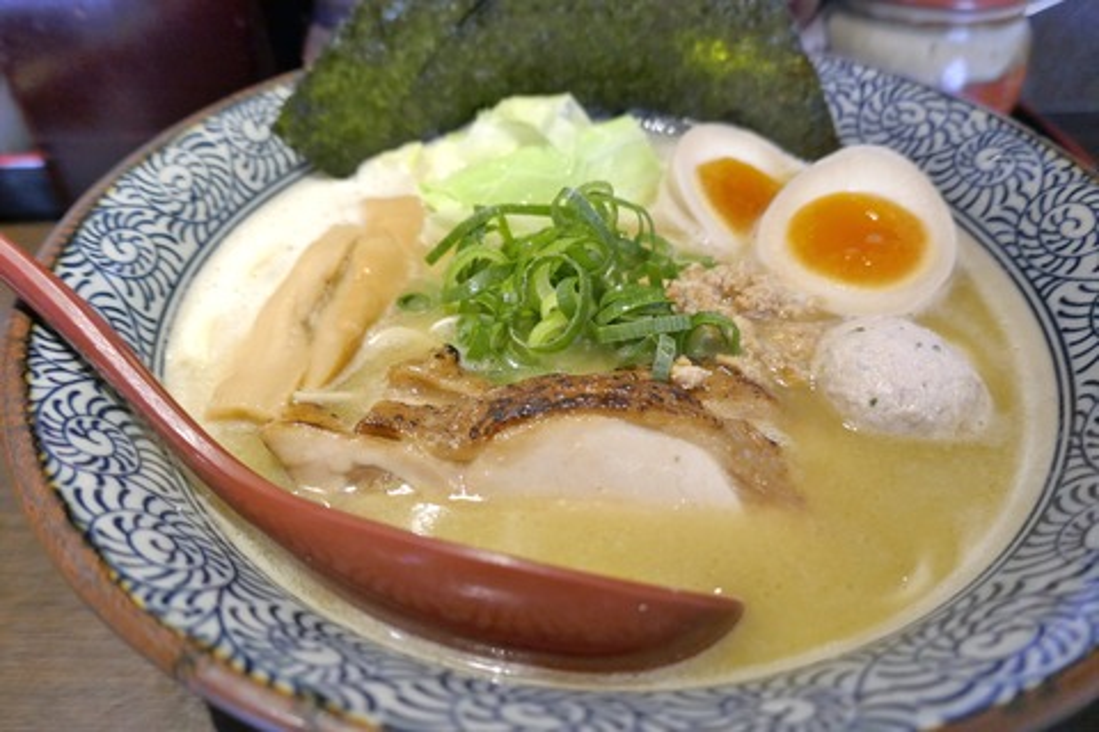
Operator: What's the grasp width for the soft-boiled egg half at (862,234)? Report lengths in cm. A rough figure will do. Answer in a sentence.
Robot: The width across the soft-boiled egg half at (862,234) works out to 5 centimeters.
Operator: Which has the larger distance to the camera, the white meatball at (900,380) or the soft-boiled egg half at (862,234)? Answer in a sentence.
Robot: As for the white meatball at (900,380) and the soft-boiled egg half at (862,234), the farther away is the soft-boiled egg half.
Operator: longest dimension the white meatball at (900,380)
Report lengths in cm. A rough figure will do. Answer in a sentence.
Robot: The longest side of the white meatball at (900,380) is approximately 4 centimeters.
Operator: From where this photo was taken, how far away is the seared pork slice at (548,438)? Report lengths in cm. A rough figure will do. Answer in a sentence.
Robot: Relative to the camera, the seared pork slice at (548,438) sits at a depth of 26 centimeters.
